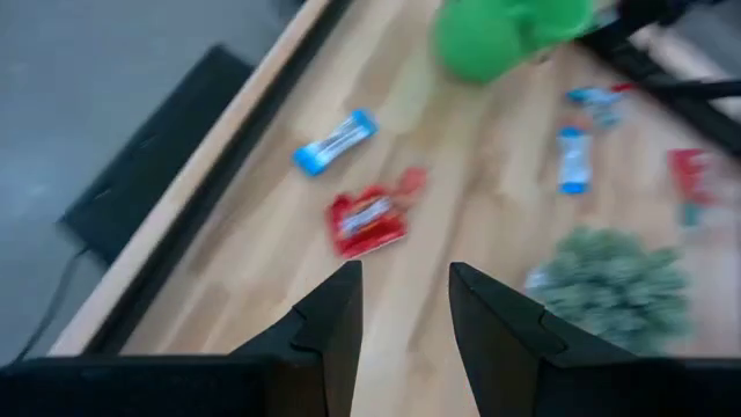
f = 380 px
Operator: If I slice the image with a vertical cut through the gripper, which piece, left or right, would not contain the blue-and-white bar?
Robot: right
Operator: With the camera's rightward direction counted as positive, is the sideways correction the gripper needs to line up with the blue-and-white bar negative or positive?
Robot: negative
